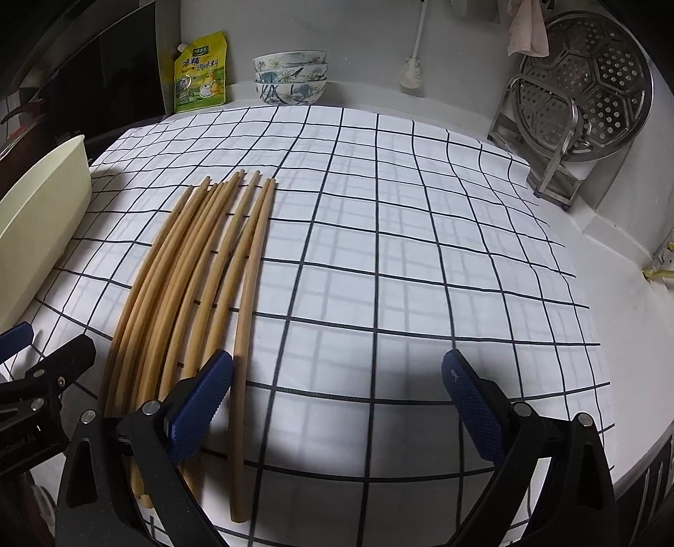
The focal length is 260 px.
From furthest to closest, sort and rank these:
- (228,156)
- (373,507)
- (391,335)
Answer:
(228,156) > (391,335) > (373,507)

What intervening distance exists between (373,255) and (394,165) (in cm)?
14.2

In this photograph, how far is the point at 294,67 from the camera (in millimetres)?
261

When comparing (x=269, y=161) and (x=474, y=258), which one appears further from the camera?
(x=269, y=161)

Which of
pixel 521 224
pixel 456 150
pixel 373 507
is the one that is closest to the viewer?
pixel 373 507

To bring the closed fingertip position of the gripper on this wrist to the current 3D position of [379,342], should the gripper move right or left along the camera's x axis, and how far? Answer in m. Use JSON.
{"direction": "right", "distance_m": 0.021}

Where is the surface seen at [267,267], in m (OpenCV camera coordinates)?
(-0.044, -0.012, 0.157)

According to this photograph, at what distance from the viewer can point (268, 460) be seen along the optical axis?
0.09m

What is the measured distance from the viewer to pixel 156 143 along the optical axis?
0.881ft

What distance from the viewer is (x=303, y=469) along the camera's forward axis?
0.09m

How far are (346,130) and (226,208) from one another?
0.20 metres

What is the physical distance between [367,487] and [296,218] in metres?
0.18

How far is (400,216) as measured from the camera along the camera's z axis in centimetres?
19.8

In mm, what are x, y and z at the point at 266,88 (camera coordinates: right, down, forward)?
(-106, -295, 290)

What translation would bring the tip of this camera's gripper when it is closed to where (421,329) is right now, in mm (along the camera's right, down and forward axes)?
(46, -13, 12)

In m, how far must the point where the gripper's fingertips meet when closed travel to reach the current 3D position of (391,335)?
0.03

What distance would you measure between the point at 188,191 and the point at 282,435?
21.5 centimetres

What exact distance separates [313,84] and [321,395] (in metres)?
0.40

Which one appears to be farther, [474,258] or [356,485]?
[474,258]

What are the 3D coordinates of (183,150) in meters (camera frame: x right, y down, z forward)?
(-0.199, -0.175, 0.254)

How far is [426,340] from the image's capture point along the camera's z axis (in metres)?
0.14

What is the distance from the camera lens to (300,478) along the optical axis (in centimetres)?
9.0

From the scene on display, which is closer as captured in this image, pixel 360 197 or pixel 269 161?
pixel 360 197

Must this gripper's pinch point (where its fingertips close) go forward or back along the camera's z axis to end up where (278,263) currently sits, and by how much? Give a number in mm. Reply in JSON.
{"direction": "forward", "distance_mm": 30}

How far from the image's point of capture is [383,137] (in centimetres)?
28.7

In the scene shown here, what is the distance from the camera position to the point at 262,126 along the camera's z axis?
28.5cm

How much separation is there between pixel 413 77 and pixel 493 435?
0.52 m
